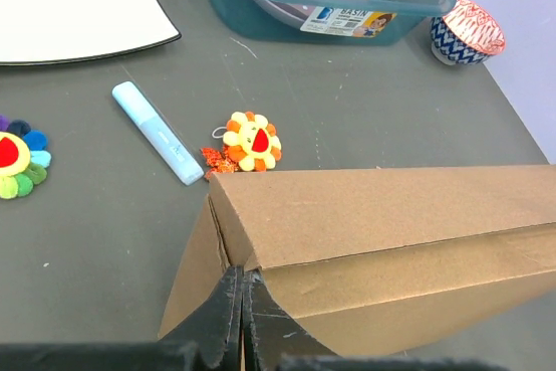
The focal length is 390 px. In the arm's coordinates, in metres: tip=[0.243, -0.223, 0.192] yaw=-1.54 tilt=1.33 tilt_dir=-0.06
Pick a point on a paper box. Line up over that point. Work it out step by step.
Paper box: at (385, 260)
Spot straight below the gripper: (242, 277)
Offset right in the picture: about 0.070 m
Offset up in the picture: about 0.016 m
Picture right, in the arm's axes = (cos(yaw), sin(yaw)) = (cos(-1.54), sin(-1.54)) = (0.031, -1.000)
Picture up, in the arm's axes = (-sin(yaw), cos(yaw)) = (1.000, 0.031)
Move = offset right * picture right + offset up * picture up = 0.070 * (0.031, -1.000) + 0.016 * (1.000, 0.031) = (0.018, -0.070) m
Goal = tip + move = (0.243, -0.223) + (0.018, -0.070) = (0.261, -0.293) m
Distance to move = sqrt(0.018^2 + (-0.070)^2) = 0.072 m
Already lined up (within 0.02 m)? 0.072 >= 0.02, so no
